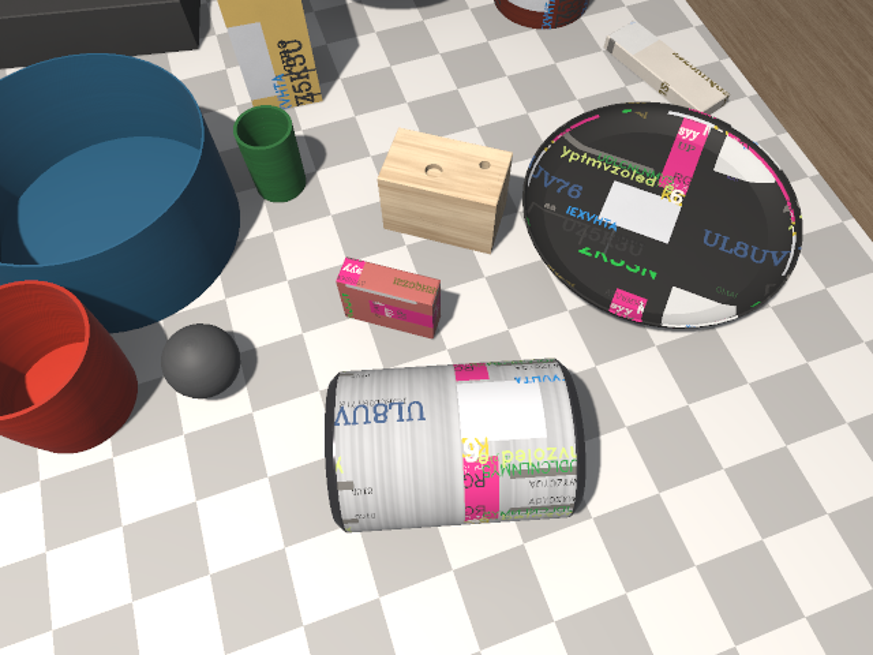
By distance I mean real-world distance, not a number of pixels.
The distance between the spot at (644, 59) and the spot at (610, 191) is 0.114 m.
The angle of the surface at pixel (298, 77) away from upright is 0°.
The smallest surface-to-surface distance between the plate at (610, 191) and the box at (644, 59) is 0.007 m.
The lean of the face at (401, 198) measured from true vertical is 0°.
